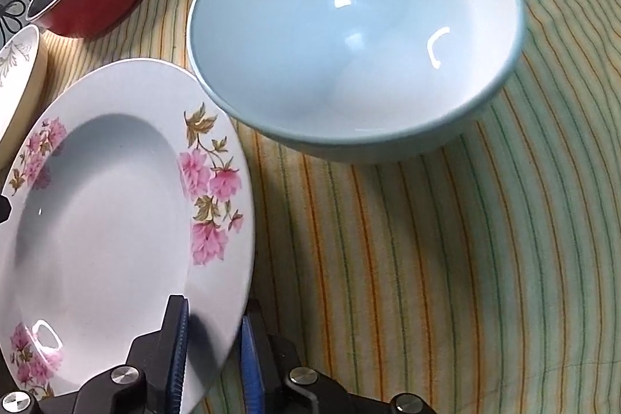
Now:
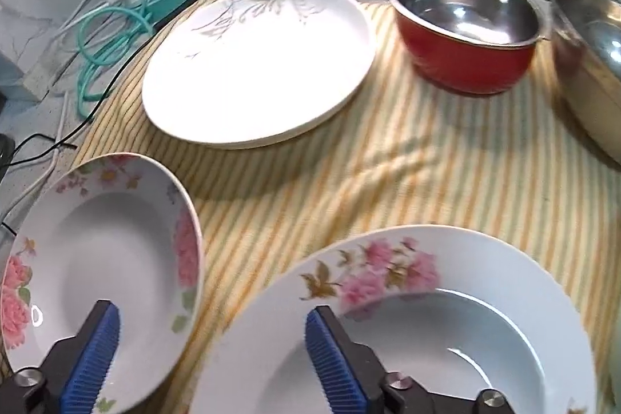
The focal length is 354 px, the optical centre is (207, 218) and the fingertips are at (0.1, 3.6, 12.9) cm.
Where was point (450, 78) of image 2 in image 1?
[95, 25]
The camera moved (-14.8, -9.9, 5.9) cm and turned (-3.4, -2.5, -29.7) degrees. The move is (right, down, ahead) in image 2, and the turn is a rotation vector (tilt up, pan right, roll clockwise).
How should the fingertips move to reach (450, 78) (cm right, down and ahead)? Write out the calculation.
Match in image 1: (95, 25)
Lens distortion: too large to triangulate
Depth ≈ 16.5 cm
Right of the camera ≈ 14.8 cm
Down from the camera ≈ -8.5 cm
From the fingertips = (right, down, depth) − fingertips = (14.8, -8.5, 16.5) − (0.1, 3.6, 12.9) = (14.7, -12.1, 3.6) cm
Would the fingertips close on that exact spot? no
